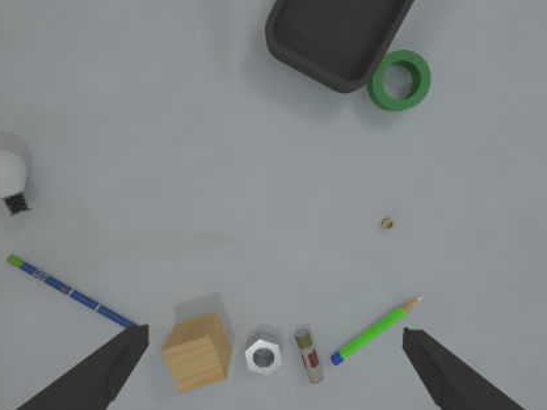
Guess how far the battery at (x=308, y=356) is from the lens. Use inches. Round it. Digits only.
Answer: 14
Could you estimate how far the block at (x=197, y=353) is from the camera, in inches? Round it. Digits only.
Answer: 13
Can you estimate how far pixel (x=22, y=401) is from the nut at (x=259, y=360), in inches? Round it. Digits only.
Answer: 10
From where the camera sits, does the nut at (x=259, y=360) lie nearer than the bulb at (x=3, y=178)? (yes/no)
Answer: no
